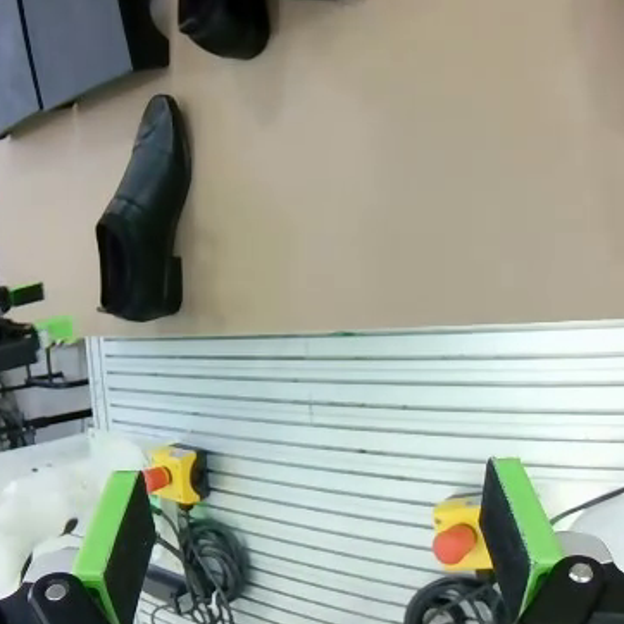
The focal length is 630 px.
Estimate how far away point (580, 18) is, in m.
0.449
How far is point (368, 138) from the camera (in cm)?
58.4
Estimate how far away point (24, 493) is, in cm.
86.5
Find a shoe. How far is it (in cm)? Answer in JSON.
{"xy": [137, 228], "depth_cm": 67.6}
